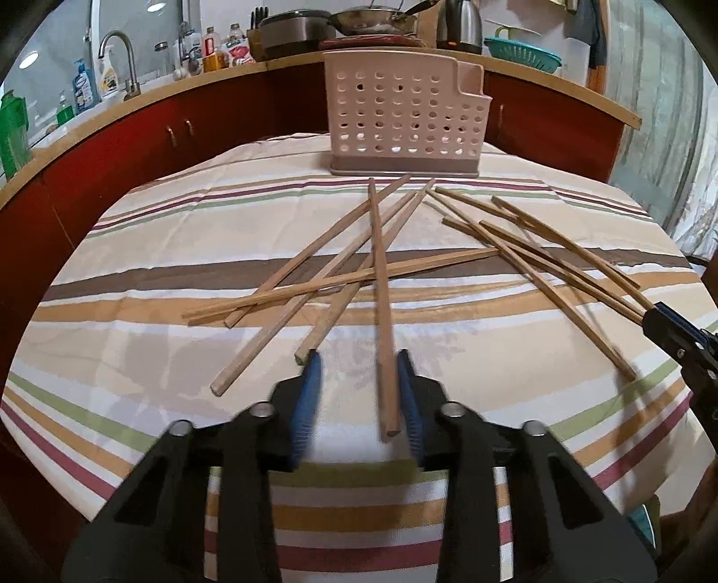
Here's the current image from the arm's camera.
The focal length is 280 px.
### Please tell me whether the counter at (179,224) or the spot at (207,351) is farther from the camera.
counter at (179,224)

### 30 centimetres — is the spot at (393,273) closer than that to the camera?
Yep.

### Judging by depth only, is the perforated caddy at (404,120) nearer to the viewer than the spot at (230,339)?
Nope.

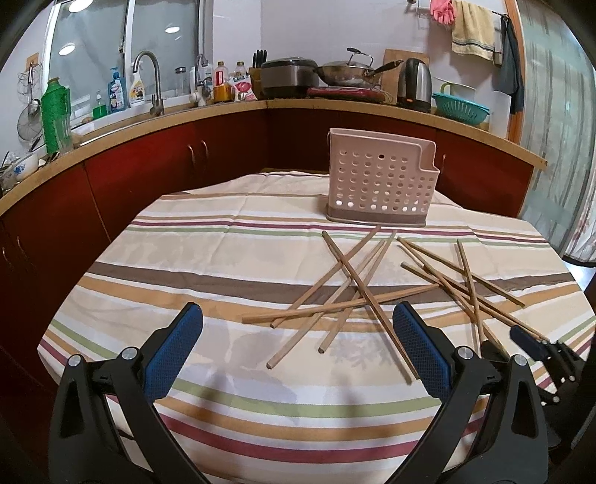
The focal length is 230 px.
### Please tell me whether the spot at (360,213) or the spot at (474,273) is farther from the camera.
spot at (360,213)

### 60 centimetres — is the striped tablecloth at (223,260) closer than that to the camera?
Yep.

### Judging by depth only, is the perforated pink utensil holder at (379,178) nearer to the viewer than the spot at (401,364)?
Nope.

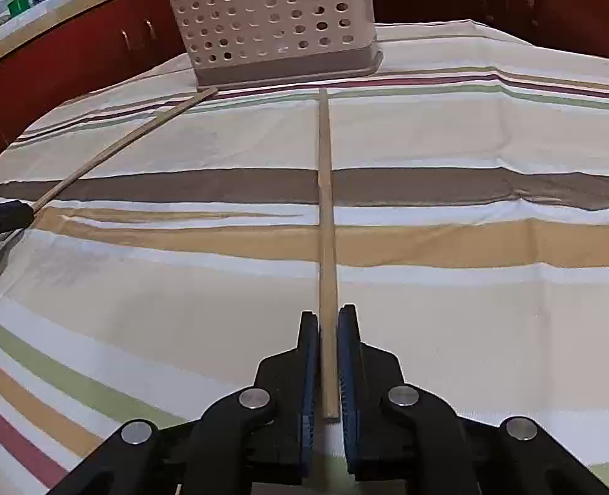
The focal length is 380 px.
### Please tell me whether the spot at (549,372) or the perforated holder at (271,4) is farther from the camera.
perforated holder at (271,4)

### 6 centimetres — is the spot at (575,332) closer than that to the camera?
Nope.

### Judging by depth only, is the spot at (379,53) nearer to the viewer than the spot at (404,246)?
Nope.

